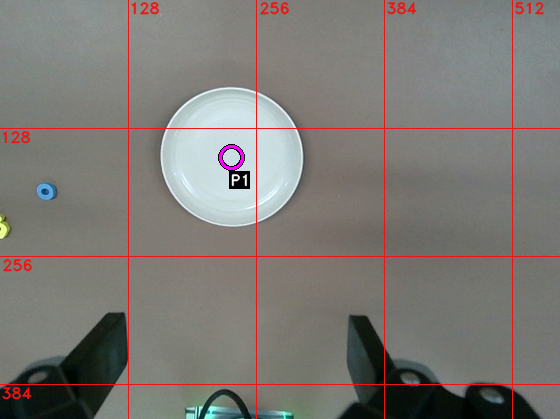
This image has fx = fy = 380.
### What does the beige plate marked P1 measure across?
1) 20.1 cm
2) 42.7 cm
1

